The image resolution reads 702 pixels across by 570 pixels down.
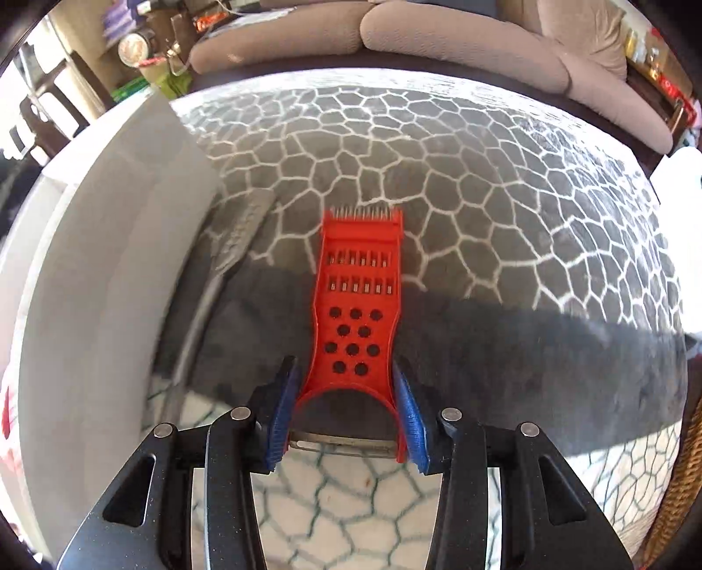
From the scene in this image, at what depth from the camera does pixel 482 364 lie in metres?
0.132

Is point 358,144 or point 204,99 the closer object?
point 358,144

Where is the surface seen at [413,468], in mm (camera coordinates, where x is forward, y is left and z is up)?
(117, -36, -93)

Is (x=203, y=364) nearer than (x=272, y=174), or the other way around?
(x=203, y=364)

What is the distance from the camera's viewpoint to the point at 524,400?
0.121m

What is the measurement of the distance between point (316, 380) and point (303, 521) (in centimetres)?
9.0

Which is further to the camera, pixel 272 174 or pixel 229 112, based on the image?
pixel 229 112

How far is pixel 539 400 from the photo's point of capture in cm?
11.9

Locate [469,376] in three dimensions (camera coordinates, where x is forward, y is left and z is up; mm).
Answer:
(131, -68, -47)

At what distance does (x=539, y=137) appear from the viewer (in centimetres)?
19.6

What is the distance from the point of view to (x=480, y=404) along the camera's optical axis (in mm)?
124

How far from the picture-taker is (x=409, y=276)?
0.512 feet

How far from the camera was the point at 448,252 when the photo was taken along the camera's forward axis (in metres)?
0.159

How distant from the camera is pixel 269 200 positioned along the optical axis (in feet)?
0.621

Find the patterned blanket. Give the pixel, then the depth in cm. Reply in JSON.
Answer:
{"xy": [505, 184], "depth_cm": 17.5}

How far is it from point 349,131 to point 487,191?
0.129m

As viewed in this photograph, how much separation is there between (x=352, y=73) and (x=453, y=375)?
1.146ft

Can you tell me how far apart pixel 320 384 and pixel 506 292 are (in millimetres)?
122

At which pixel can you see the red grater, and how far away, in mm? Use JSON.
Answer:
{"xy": [358, 316], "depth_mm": 127}
